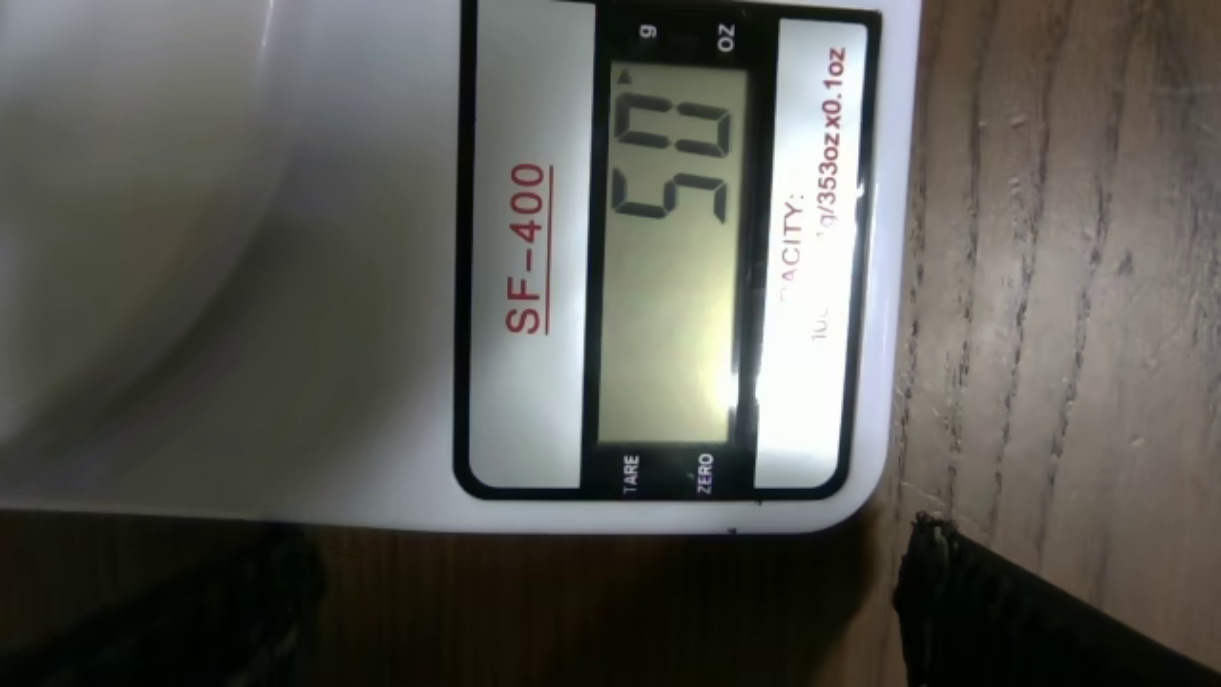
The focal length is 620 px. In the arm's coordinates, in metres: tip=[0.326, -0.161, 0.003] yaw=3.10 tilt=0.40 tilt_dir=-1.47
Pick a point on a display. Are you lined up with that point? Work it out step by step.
Display: at (668, 382)
Where the gripper would land: (610, 542)
Gap right in the image ≈ 0.009 m
Gap up in the image ≈ 0.029 m
Image right, in the arm's axes = (cos(yaw), sin(yaw)) = (cos(3.10), sin(3.10)) = (-0.999, 0.042)
Image up, in the arm's axes = (-sin(yaw), cos(yaw)) = (-0.042, -0.999)
Move = gap right * image right + gap up * image up = 0.009 * (-0.999, 0.042) + 0.029 * (-0.042, -0.999) = (-0.010, -0.029) m
New position = tip + move = (0.326, -0.161) + (-0.010, -0.029) = (0.316, -0.190) m
Distance to move = sqrt((-0.010)^2 + (-0.029)^2) = 0.031 m
Lined up (within 0.02 m)? 0.031 >= 0.02, so no
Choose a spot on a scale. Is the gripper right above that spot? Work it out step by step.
Scale: at (634, 317)
Where the gripper would land: (610, 542)
Gap right in the image ≈ 0.003 m
Gap up in the image ≈ 0.038 m
Image right, in the arm's axes = (cos(yaw), sin(yaw)) = (cos(3.10), sin(3.10)) = (-0.999, 0.042)
Image up, in the arm's axes = (-sin(yaw), cos(yaw)) = (-0.042, -0.999)
Move = gap right * image right + gap up * image up = 0.003 * (-0.999, 0.042) + 0.038 * (-0.042, -0.999) = (-0.005, -0.038) m
New position = tip + move = (0.326, -0.161) + (-0.005, -0.038) = (0.321, -0.199) m
Distance to move = sqrt((-0.005)^2 + (-0.038)^2) = 0.038 m
Lined up (within 0.02 m)? 0.038 >= 0.02, so no
